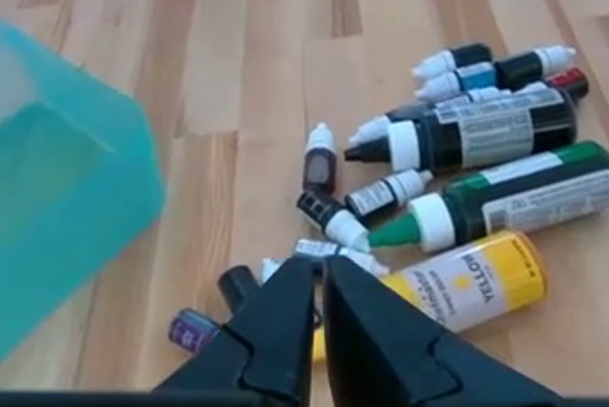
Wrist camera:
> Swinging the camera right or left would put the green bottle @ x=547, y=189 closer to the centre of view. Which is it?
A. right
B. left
A
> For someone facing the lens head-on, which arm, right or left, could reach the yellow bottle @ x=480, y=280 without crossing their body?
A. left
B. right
A
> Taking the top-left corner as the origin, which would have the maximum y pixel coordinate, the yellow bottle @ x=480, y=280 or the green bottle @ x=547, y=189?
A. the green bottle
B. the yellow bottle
B
